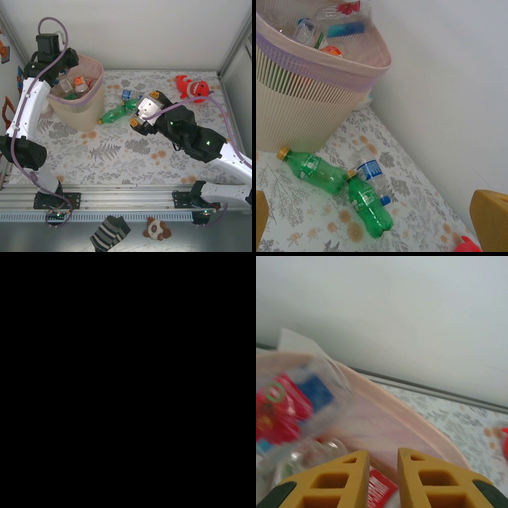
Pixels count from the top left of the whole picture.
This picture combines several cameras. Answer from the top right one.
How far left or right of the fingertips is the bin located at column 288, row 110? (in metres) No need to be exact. 0.14 metres left
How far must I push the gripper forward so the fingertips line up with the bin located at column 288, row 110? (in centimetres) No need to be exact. About 28 centimetres
